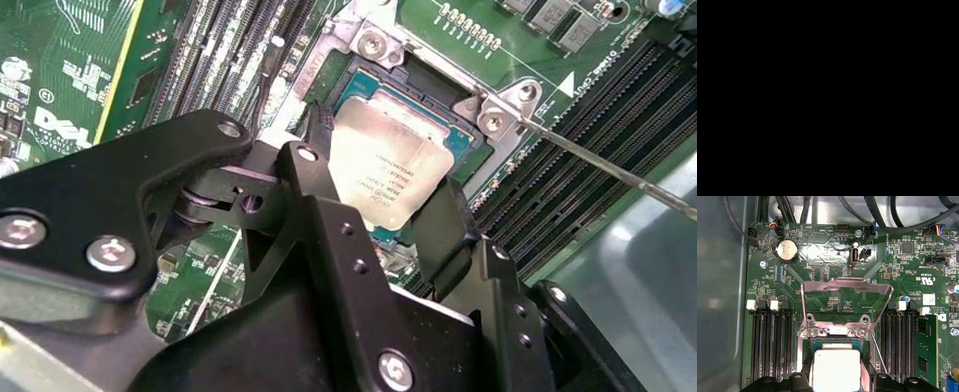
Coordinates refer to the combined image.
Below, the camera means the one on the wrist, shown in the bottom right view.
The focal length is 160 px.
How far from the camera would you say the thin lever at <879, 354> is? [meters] 0.159
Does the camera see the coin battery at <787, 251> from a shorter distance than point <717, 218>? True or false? false
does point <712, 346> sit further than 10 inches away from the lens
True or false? false
